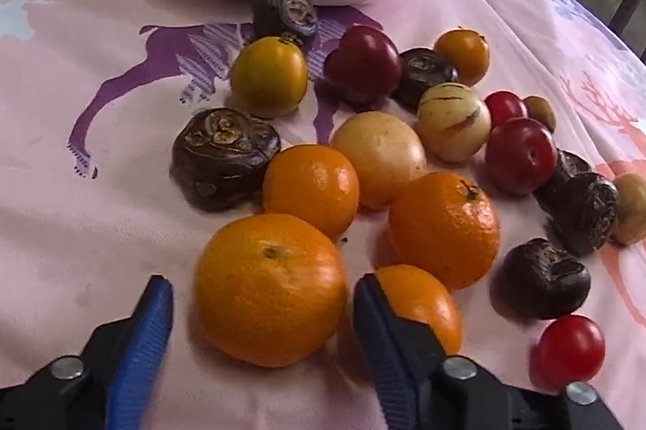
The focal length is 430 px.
If you stood in front of the camera, facing it, which way, right or left, would you turn your head to look straight at the tan round fruit at (x=452, y=118)? Format: JSON
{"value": "left"}
Suppose the tan round fruit at (x=452, y=118) were placed in the orange at (x=270, y=279)'s spot. Would it appear smaller in the camera image than it does now? Format: JSON
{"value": "no"}
Which way, left or right, would the orange at (x=270, y=279) travel in the picture if someone kicked it straight at the tan round fruit at (x=452, y=118)? Format: JSON
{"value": "right"}
Is the sign of range_to(the tan round fruit at (x=452, y=118)) minus range_to(the orange at (x=270, y=279)) negative or positive? Format: JSON
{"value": "positive"}
